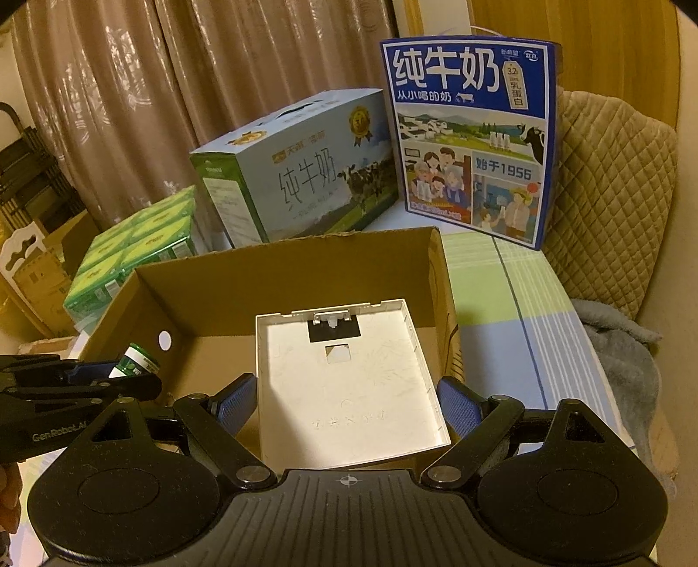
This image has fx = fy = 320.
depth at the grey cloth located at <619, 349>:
0.475 metres
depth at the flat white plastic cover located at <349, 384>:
0.146 metres
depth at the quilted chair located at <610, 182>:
0.407 metres
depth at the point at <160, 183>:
1.337 metres
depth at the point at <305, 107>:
0.389 metres
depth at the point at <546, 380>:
0.270 metres
